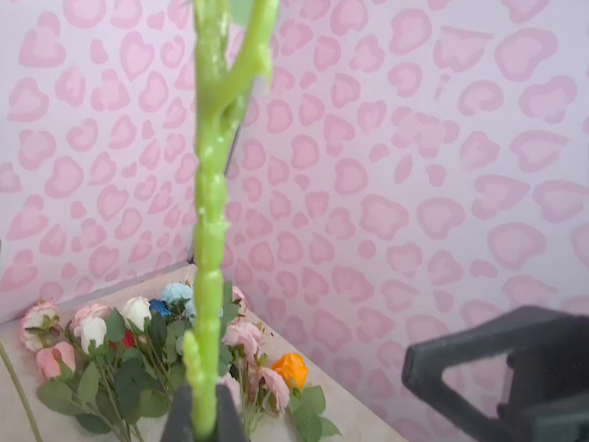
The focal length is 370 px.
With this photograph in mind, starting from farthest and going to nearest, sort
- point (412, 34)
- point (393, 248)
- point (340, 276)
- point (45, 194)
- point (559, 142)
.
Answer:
point (340, 276) → point (393, 248) → point (412, 34) → point (559, 142) → point (45, 194)

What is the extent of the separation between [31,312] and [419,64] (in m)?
0.770

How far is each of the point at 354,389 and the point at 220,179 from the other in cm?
87.7

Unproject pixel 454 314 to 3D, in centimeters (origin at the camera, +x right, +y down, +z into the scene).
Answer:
(26.8, 15.2, 75.6)

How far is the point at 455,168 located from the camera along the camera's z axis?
28.13 inches

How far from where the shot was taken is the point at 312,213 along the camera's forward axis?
0.842 m

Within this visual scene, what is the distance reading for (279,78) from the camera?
819 mm

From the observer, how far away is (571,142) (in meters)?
0.648

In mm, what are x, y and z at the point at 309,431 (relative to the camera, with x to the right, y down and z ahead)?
(15, 317, 640)

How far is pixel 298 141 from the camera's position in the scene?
82.7 cm

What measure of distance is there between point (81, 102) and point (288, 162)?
459mm

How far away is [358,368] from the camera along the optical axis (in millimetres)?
852

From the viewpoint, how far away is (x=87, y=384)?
0.485 meters

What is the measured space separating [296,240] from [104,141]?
1.529 feet

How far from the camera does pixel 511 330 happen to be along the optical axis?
179 mm

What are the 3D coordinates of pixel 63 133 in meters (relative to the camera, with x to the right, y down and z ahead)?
(-0.373, -0.133, 0.518)

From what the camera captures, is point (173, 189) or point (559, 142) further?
point (173, 189)

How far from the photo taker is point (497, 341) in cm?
17.6

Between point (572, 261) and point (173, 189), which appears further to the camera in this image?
point (173, 189)

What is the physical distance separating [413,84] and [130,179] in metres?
0.553

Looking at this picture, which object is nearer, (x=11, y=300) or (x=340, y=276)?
(x=11, y=300)

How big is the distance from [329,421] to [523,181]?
474mm

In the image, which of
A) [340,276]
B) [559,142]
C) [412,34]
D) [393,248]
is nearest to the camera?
[559,142]
